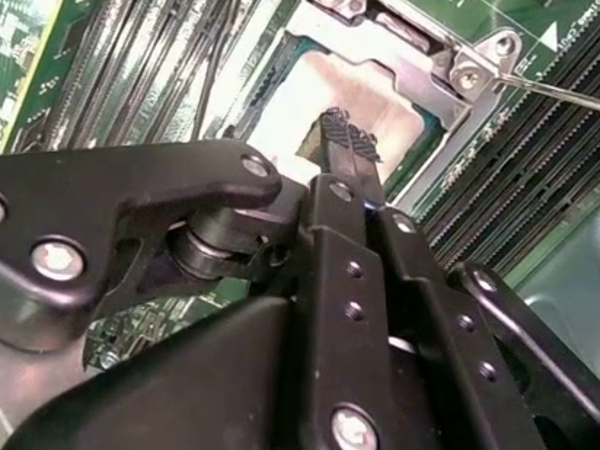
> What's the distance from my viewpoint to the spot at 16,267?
6.5cm
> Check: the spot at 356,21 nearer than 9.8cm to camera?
No
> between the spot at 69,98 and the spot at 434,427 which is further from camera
The spot at 69,98
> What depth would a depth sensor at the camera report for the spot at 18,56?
16.9cm
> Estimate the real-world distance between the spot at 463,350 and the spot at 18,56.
15.2cm
